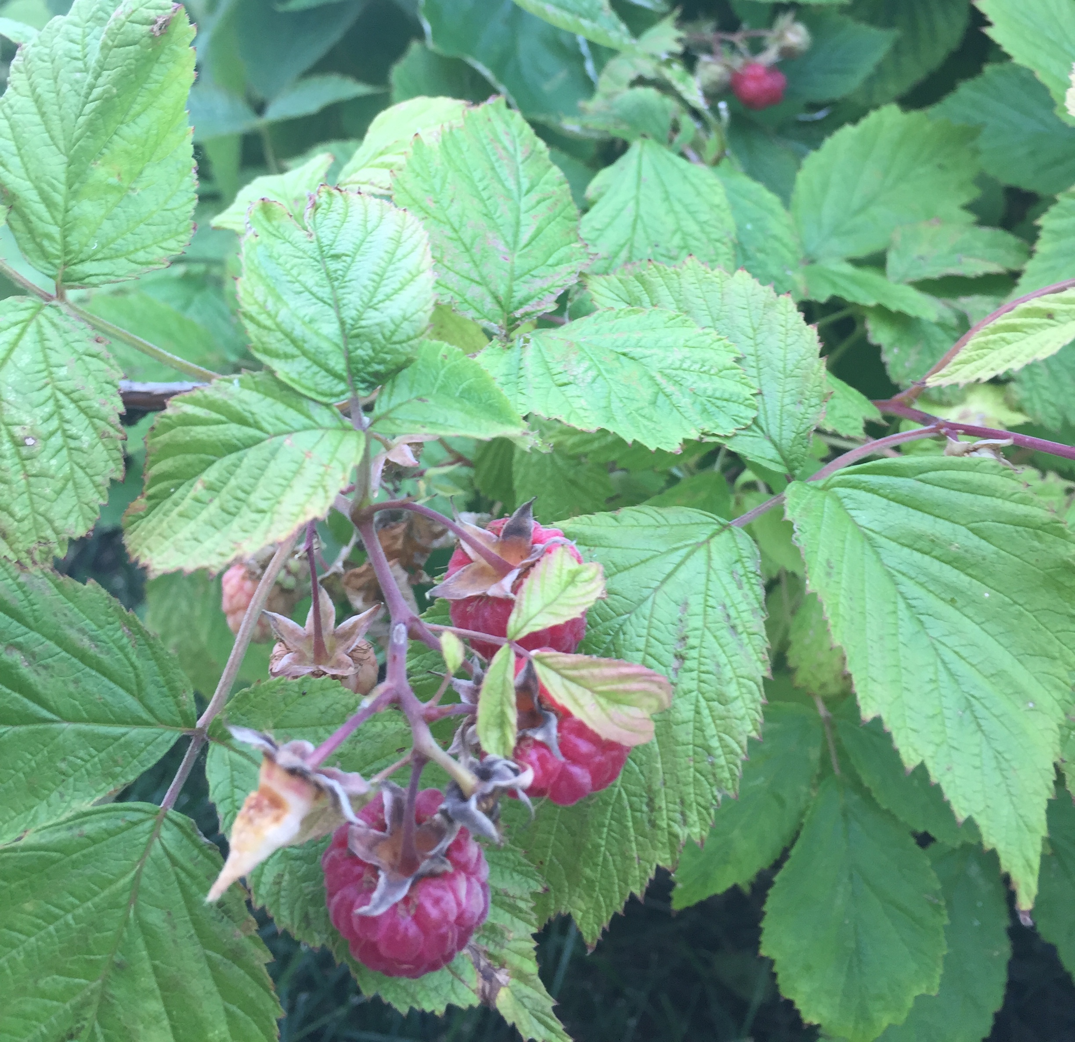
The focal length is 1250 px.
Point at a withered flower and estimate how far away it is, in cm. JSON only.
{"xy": [285, 805], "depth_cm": 13.2}
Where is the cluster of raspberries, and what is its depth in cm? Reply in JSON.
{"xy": [463, 860], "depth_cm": 14.8}
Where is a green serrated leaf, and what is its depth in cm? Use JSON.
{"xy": [629, 376], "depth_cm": 17.9}
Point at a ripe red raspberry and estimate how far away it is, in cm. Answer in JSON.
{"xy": [418, 911], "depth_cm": 14.6}
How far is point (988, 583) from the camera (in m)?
0.178
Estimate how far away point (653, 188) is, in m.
0.251
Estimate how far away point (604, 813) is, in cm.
17.6
